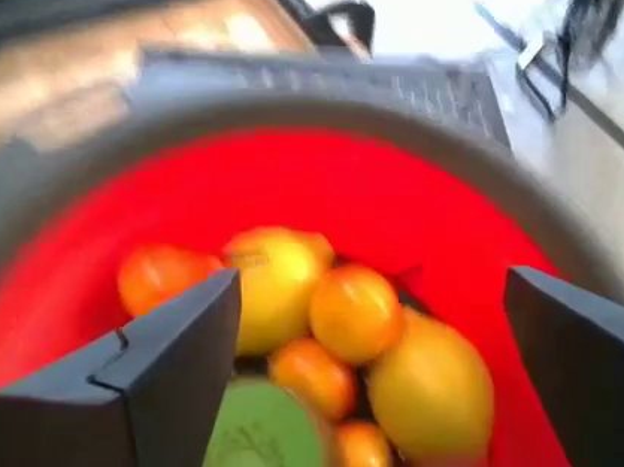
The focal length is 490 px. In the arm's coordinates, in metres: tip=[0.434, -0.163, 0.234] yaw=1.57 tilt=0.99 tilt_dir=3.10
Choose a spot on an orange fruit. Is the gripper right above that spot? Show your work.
Orange fruit: at (354, 305)
Going straight down, the gripper lands at: (359, 363)
Error right in the image ~ -0.002 m
Error up in the image ~ 0.016 m
Image right, in the arm's axes = (cos(yaw), sin(yaw)) = (cos(1.57), sin(1.57)) = (0.001, 1.000)
Image up, in the arm's axes = (-sin(yaw), cos(yaw)) = (-1.000, 0.001)
Move = error right * image right + error up * image up = -0.002 * (0.001, 1.000) + 0.016 * (-1.000, 0.001) = (-0.016, -0.002) m
Target = tip + move = (0.434, -0.163) + (-0.016, -0.002) = (0.418, -0.165) m
Distance to move = sqrt((-0.016)**2 + (-0.002)**2) = 0.016 m
Lined up (within 0.02 m)? 0.016 < 0.02, so yes
